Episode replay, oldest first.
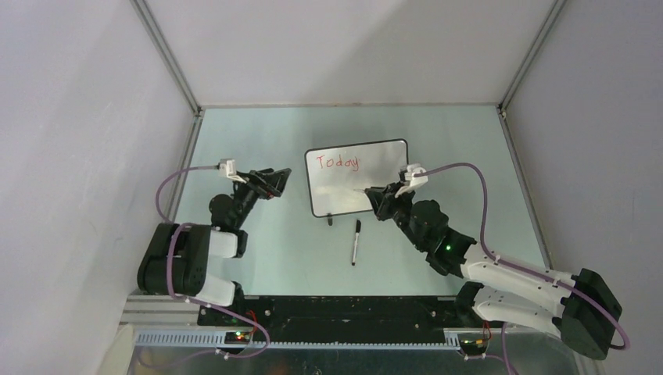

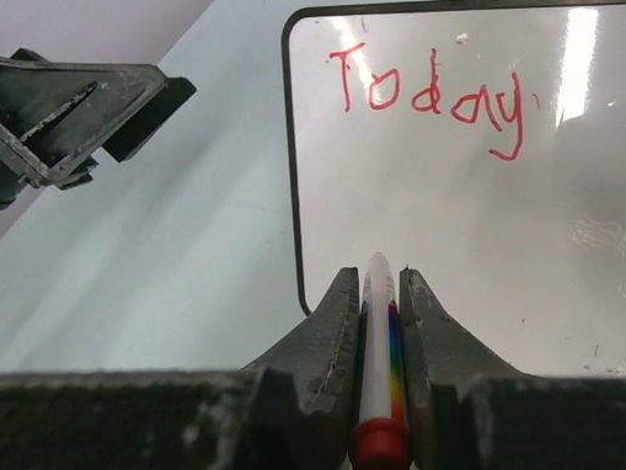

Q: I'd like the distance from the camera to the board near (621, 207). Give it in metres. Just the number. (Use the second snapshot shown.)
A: 0.239
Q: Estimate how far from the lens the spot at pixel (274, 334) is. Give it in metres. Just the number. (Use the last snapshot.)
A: 0.418
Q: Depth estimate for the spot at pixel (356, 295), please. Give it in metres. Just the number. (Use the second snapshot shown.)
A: 0.120
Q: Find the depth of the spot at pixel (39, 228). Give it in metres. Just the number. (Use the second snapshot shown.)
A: 0.633
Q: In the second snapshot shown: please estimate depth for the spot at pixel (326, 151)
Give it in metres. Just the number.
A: 0.329
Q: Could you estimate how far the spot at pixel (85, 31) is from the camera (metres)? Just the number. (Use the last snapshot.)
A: 0.716
